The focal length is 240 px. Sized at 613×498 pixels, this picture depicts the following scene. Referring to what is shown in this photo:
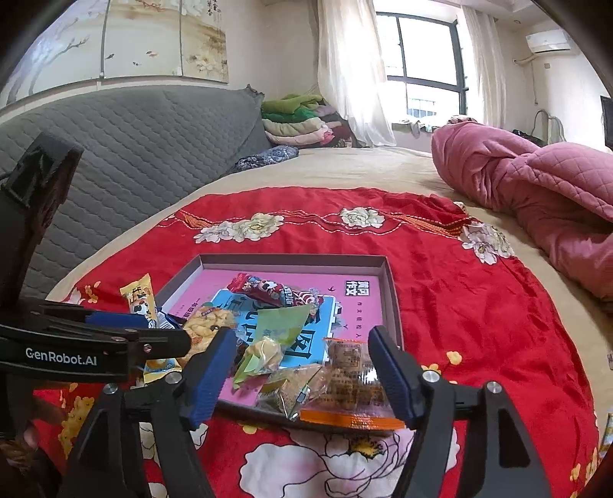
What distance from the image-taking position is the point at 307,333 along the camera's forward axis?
247 mm

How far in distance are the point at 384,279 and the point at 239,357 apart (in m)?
0.20

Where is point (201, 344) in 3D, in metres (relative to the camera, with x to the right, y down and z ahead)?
(-0.099, 0.074, 0.203)

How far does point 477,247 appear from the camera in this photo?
13.61 inches

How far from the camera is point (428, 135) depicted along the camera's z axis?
2.18 m

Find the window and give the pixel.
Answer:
(421, 61)

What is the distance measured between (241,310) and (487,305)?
32.2 centimetres

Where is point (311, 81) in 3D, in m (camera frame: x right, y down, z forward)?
(0.083, -2.116, 2.055)

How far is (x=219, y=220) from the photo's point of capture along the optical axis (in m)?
0.56

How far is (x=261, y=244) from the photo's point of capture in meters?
0.43

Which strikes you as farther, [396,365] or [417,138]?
[417,138]

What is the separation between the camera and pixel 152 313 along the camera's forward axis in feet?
0.64

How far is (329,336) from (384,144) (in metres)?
2.53

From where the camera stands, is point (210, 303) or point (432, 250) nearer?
point (210, 303)

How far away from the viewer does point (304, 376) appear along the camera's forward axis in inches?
6.67

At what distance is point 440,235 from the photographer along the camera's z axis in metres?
0.39

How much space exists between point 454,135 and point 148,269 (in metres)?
0.90
